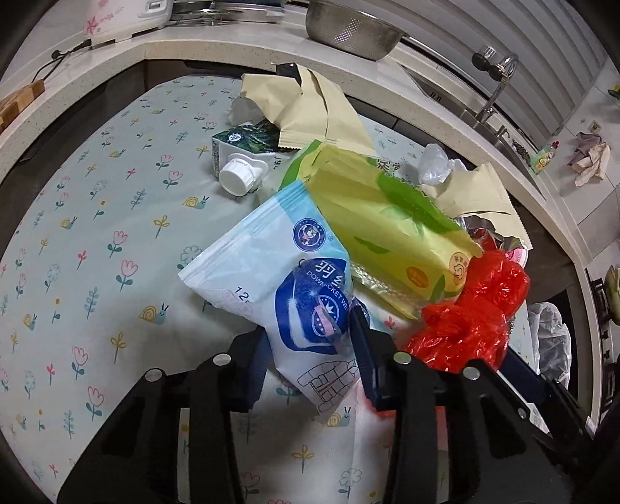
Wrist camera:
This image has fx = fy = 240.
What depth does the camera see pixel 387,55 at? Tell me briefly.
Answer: In camera coordinates, pixel 387,55 has a depth of 620 millimetres.
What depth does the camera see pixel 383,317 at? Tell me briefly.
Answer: In camera coordinates, pixel 383,317 has a depth of 175 millimetres.
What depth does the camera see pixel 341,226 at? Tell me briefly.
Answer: In camera coordinates, pixel 341,226 has a depth of 135 millimetres.
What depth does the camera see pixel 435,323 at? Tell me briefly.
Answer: In camera coordinates, pixel 435,323 has a depth of 125 millimetres.
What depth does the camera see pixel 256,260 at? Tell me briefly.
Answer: In camera coordinates, pixel 256,260 has a depth of 116 millimetres.
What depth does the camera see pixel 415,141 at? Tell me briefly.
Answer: In camera coordinates, pixel 415,141 has a depth of 378 millimetres.
